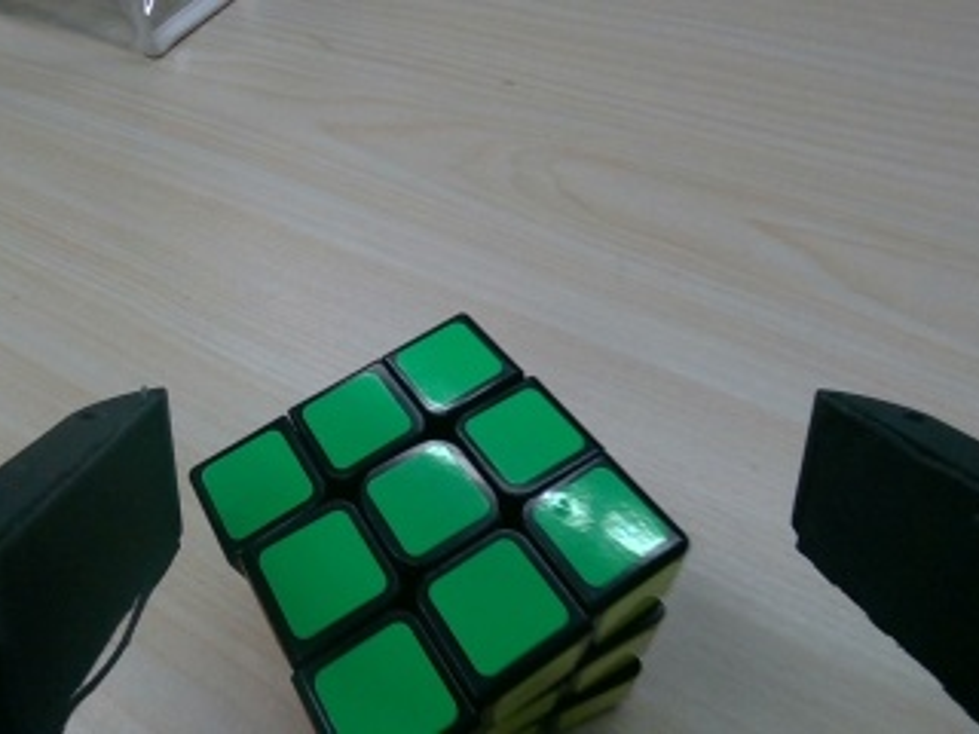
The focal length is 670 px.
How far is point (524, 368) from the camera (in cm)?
18.4
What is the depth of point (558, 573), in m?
0.09
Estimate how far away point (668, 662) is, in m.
0.14
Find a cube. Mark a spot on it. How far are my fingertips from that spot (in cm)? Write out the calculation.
Where the fingertips would meet: at (476, 405), depth ≈ 11.2 cm
Cube: at (435, 518), depth ≈ 9.8 cm
Ahead = object depth − fingertip depth = 9.8 − 11.2 = -1.4 cm
Right of the fingertips ≈ -0.7 cm
Down from the fingertips ≈ 1.6 cm
Straight-line distance = √(ahead² + right² + down²) = √((-1.4)² + (-0.7)² + 1.6²) = 2.2 cm
